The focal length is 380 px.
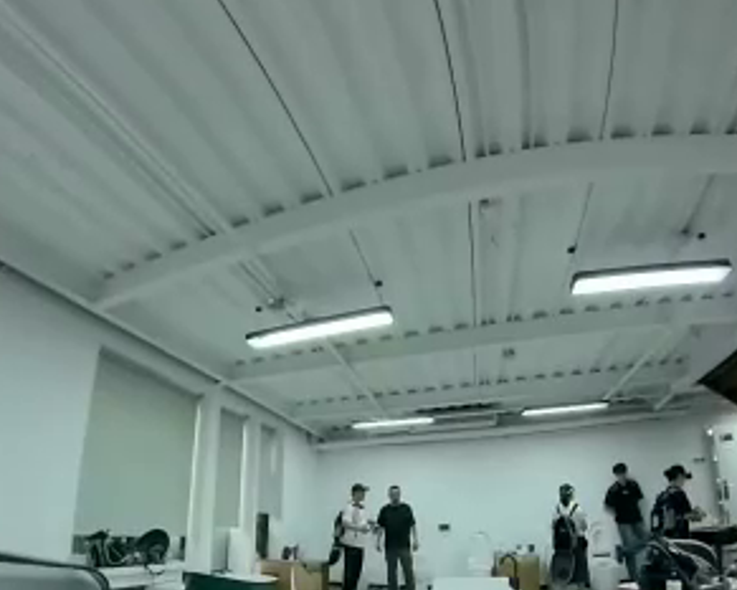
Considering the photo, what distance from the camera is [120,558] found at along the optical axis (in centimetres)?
169.6

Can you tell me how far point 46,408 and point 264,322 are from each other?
1932 mm

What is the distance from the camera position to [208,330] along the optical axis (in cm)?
334.5

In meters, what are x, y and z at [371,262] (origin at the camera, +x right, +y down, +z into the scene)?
(0.020, -0.231, 2.753)

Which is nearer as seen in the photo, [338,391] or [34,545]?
[34,545]

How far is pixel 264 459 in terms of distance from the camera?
14.299 ft

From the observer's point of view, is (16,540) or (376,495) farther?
(376,495)

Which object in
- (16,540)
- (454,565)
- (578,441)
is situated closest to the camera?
(16,540)

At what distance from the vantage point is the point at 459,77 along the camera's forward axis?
169.4cm

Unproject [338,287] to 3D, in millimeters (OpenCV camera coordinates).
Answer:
(-228, -62, 2981)

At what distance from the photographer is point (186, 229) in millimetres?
2246

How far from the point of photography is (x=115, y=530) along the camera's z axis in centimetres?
224.2

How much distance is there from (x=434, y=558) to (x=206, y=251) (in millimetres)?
4617

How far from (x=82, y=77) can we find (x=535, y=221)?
8.288ft

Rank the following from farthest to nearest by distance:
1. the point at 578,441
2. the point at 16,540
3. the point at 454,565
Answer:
the point at 578,441, the point at 454,565, the point at 16,540

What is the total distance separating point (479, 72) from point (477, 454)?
14.718 ft

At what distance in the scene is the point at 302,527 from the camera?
4.424 meters

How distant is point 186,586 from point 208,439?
1.566 meters

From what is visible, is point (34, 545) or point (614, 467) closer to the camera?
point (34, 545)

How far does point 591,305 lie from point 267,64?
10.387ft

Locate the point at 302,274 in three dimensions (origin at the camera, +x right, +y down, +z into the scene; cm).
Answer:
(-47.2, -15.6, 281.2)

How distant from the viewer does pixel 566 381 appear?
15.493 feet

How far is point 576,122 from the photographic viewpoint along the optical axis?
1885 mm
